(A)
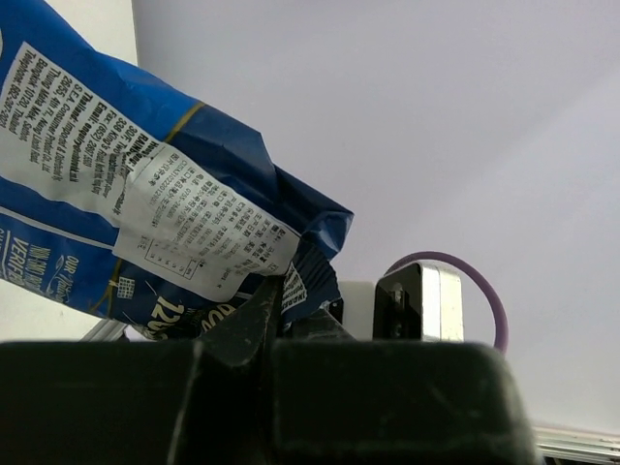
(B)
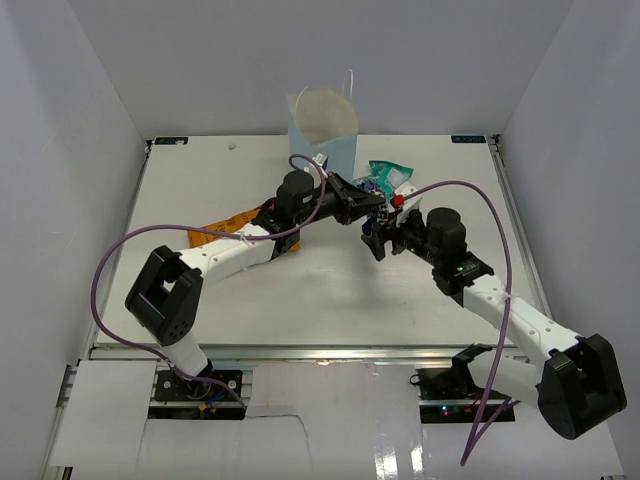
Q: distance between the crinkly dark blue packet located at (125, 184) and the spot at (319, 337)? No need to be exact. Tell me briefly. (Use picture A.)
Just about 9 centimeters.
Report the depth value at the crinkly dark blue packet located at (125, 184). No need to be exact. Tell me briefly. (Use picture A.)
Around 13 centimeters.
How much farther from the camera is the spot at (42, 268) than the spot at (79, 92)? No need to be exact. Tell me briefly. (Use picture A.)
Estimated 3 centimeters.
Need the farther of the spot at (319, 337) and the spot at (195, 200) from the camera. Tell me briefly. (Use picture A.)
Probably the spot at (195, 200).
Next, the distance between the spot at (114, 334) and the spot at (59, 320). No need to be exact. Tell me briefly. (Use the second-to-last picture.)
11 centimeters or so.
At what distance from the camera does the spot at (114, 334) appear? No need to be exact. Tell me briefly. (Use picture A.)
51 centimeters from the camera.
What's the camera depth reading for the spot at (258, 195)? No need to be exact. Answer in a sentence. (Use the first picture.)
The camera is 13 centimeters from the spot at (258, 195).
